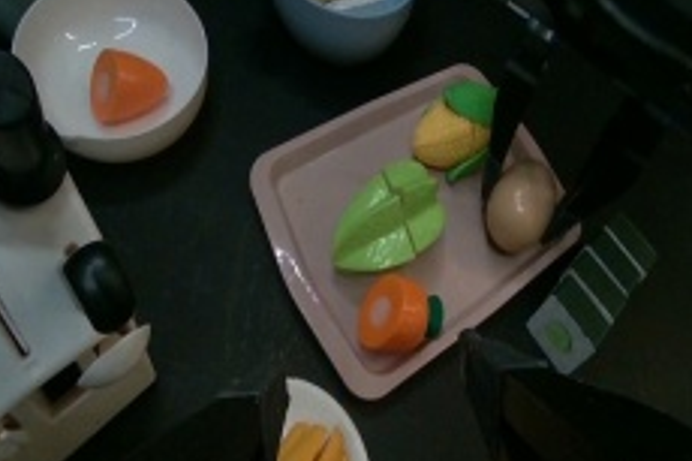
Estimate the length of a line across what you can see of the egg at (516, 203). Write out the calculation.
True size ≈ 4.2 cm
Edges: (490, 191), (549, 220)
Size in the image = √((549 - 490)² + (220 - 191)²) = 66 px
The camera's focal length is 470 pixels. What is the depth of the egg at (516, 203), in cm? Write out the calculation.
Distance from the camera = focal length · true size / size in the image = 470 · 4.2 / 66 = 29.9 cm
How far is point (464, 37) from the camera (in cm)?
43.3
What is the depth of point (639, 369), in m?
0.337
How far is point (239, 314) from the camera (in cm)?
29.3
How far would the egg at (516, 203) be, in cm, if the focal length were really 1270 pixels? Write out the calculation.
Distance from the camera = focal length · true size / size in the image = 1270 · 4.2 / 66 = 80.8 cm
